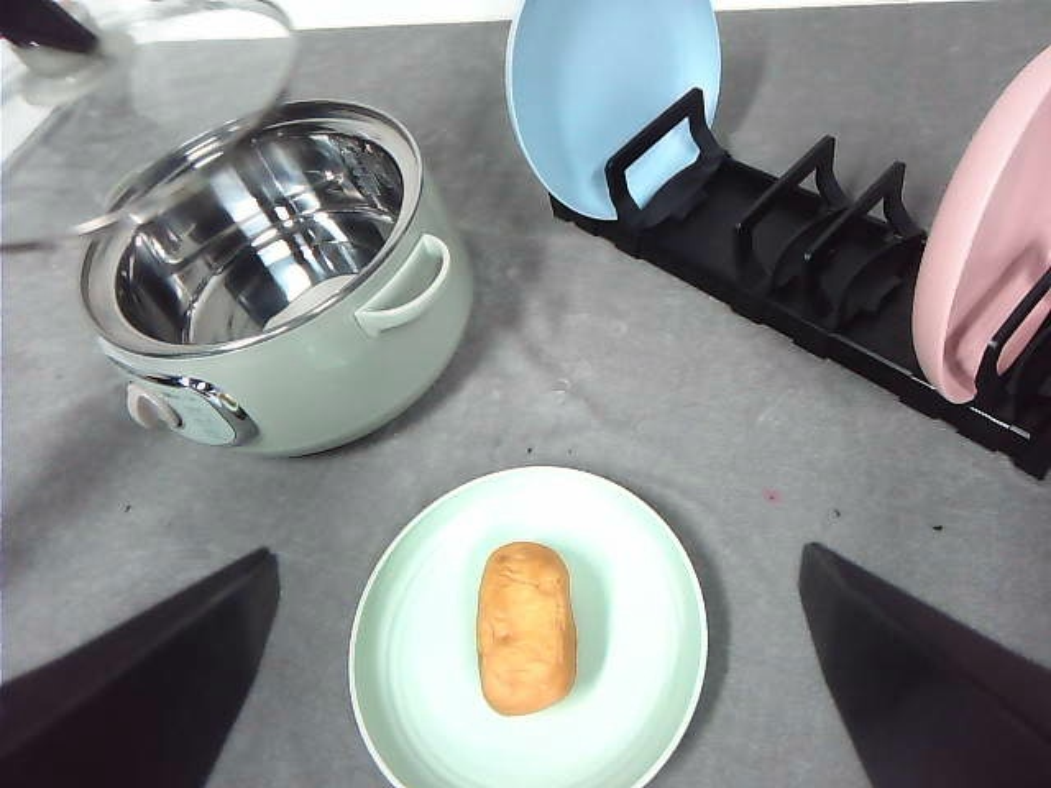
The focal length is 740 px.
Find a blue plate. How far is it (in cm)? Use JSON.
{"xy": [608, 99], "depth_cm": 56.9}
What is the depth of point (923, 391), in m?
0.450
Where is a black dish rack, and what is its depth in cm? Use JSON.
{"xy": [789, 247], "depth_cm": 52.6}
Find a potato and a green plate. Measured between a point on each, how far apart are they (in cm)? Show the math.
Potato: pixel (526, 627), depth ≈ 38.0 cm
Green plate: pixel (641, 613), depth ≈ 41.7 cm
Gap in the image plane ≈ 6.4 cm
Depth gap = 41.7 − 38.0 = 3.7 cm
Total distance = √(gap in the image plane² + depth gap²) = √(6.4² + 3.7²) = 7.4 cm
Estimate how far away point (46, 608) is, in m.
0.508
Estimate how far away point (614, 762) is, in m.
0.379
